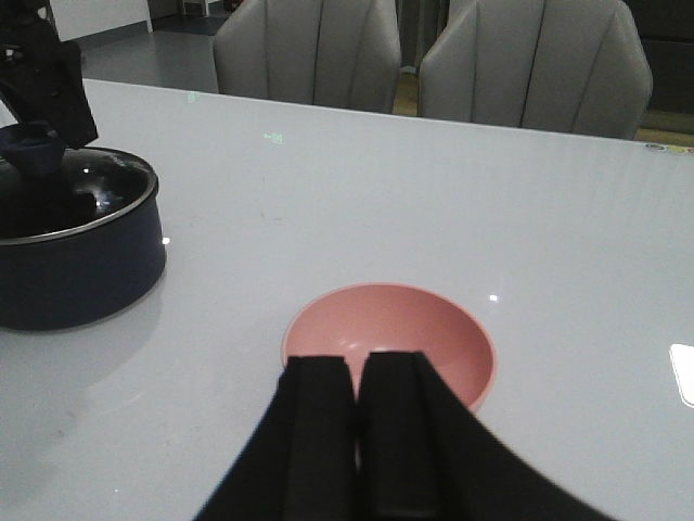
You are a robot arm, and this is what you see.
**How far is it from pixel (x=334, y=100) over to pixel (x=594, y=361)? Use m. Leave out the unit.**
1.079

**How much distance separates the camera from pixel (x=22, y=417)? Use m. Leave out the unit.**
0.358

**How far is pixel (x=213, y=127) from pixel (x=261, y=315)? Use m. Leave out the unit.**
0.471

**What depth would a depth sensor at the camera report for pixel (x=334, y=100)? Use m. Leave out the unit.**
1.363

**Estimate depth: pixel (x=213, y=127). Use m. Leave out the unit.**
0.831

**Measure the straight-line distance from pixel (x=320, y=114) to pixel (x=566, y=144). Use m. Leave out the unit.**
0.390

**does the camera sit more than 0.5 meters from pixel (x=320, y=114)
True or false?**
true

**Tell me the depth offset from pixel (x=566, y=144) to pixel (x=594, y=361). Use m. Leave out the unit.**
-0.386

